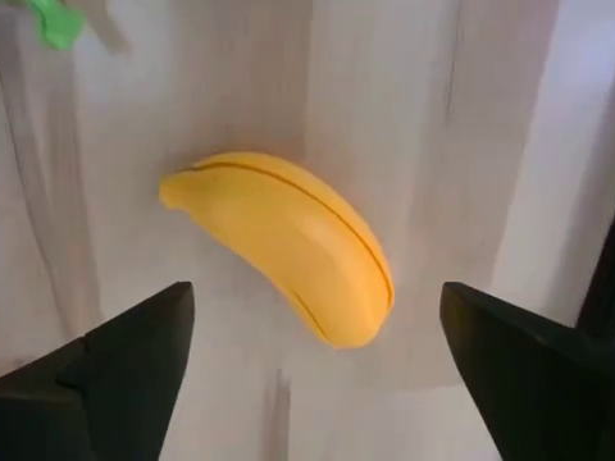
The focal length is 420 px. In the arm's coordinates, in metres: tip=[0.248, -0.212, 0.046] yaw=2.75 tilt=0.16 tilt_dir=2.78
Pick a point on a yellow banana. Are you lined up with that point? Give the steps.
Yellow banana: pixel (281, 261)
Spot straight below the gripper: (309, 256)
Gap right in the picture ≈ -0.009 m
Gap up in the picture ≈ -0.003 m
Picture right, in the arm's axes = (cos(yaw), sin(yaw)) = (cos(2.75), sin(2.75)) = (-0.924, 0.382)
Picture up, in the arm's axes = (-sin(yaw), cos(yaw)) = (-0.382, -0.924)
Move = gap right × picture right + gap up × picture up = -0.009 × (-0.924, 0.382) + (-0.003) × (-0.382, -0.924) = (0.009, -0.001) m
New position = tip + move = (0.248, -0.212) + (0.009, -0.001) = (0.257, -0.213) m
Distance to move = √(0.009² + (-0.001)²) = 0.009 m
Lined up (within 0.02 m)? 0.009 < 0.02, so yes
